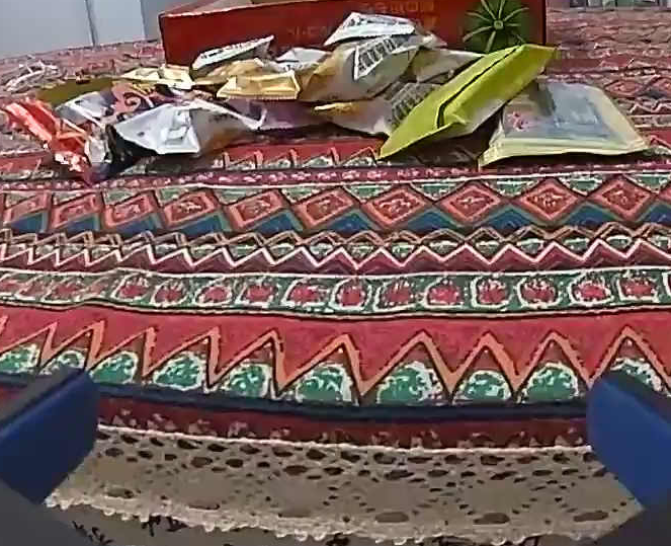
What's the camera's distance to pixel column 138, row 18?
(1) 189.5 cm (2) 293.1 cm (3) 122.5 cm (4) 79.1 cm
(2)
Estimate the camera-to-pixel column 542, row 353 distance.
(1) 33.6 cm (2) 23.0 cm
(2)
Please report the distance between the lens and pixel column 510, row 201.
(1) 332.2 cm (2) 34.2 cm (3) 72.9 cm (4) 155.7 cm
(2)
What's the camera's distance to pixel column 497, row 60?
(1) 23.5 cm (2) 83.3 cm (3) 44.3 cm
(3)
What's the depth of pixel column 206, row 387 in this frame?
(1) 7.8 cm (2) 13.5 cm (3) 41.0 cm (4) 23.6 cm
(4)
